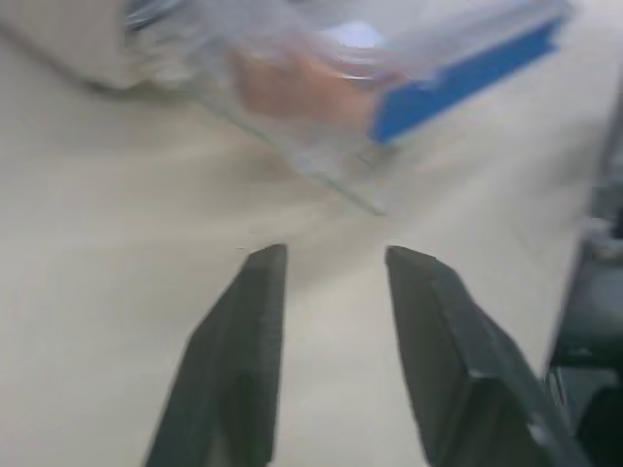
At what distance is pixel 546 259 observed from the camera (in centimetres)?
21.9

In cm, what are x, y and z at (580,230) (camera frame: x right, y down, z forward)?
(16.7, -0.3, 23.5)

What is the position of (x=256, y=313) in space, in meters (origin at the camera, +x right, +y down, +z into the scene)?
(-0.010, 0.014, 0.068)

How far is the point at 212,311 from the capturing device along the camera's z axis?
71mm

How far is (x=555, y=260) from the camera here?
220 mm

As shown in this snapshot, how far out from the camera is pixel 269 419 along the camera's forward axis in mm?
66

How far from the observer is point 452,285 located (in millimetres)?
72

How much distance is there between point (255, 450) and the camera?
0.07m

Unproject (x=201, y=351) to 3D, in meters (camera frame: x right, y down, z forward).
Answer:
(-0.018, 0.020, 0.064)

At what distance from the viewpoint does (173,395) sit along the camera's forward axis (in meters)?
0.06

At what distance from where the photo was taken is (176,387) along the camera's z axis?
6.1 cm

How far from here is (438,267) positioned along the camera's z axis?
0.258ft
